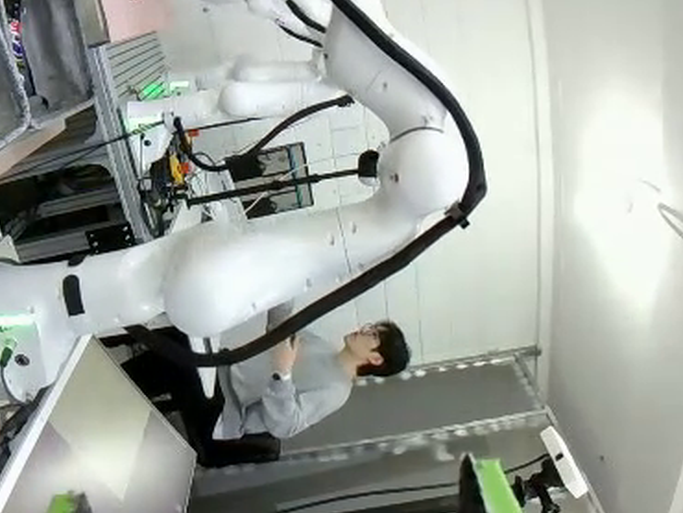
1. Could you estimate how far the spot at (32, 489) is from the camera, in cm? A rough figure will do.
82 cm.
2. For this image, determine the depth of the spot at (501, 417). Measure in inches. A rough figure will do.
158 in.
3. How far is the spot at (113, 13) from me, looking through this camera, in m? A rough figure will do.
1.88 m.
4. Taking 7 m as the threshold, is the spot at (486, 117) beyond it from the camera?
No.
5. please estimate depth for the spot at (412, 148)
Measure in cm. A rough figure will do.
84 cm.
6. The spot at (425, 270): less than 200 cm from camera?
No.
